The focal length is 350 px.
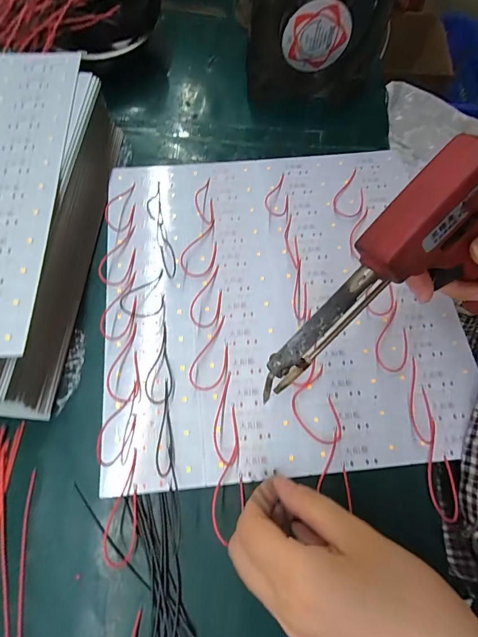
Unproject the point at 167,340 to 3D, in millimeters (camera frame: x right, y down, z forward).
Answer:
(-56, 16, 269)

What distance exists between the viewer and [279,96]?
364 mm

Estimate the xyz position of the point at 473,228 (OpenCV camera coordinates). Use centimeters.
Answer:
(13.0, -5.1, 20.2)

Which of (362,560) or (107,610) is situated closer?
(362,560)

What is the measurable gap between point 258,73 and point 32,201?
0.25 m

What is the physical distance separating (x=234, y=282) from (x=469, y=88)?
1.21 metres

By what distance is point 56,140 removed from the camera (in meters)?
0.26

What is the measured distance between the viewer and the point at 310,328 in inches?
8.10

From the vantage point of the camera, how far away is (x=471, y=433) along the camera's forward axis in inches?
9.88

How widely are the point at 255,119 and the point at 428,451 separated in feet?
1.09

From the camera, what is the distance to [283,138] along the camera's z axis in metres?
0.35

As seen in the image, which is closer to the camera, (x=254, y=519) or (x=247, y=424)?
(x=254, y=519)

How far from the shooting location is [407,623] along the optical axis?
6.48 inches

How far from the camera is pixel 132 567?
0.724 feet

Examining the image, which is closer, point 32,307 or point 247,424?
point 32,307

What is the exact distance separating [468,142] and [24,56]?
13.67 inches

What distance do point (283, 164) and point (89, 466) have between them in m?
0.30

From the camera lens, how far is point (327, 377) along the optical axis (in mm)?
268

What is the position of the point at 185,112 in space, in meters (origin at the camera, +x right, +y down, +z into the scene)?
(-0.056, -0.214, 0.355)

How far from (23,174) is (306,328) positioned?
0.23 metres

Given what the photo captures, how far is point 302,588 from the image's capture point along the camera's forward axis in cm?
16.9

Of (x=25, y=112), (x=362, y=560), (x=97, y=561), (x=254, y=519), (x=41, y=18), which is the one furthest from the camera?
(x=41, y=18)

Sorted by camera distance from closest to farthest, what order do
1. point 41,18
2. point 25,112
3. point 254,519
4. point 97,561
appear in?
point 254,519 < point 97,561 < point 25,112 < point 41,18
